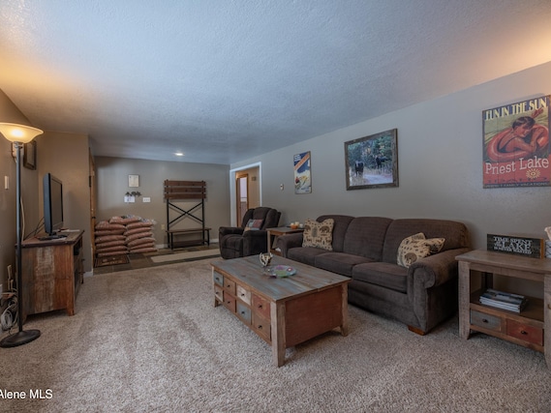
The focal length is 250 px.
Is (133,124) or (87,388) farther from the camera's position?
(133,124)

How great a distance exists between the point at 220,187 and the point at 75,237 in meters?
4.63

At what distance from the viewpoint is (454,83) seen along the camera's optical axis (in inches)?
99.9

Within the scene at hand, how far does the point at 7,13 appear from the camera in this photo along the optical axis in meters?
1.35

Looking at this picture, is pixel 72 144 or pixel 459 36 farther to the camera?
pixel 72 144

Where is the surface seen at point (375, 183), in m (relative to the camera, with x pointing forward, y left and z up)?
(3.52, -1.34, 0.32)

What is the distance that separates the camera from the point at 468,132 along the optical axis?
2.69 meters

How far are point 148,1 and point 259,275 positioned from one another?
6.66ft

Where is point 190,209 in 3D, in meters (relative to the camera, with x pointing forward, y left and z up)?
(6.78, 2.34, -0.08)

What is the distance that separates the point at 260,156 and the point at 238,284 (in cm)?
416

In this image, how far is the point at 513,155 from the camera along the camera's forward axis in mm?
2403

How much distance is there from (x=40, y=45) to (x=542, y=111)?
12.8 ft

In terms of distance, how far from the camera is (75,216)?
372cm

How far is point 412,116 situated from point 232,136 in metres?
2.61

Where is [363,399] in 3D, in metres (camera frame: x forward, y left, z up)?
(1.47, -0.49, -1.10)

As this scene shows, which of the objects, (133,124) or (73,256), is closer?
(73,256)

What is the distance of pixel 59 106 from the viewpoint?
2696mm

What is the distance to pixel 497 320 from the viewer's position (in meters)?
2.00

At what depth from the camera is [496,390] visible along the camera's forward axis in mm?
1570

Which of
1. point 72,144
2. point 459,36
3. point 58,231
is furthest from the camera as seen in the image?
point 72,144

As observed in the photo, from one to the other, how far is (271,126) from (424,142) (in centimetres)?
197

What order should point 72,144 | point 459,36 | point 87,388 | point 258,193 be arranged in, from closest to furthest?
point 87,388 → point 459,36 → point 72,144 → point 258,193

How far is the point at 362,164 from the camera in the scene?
3662mm
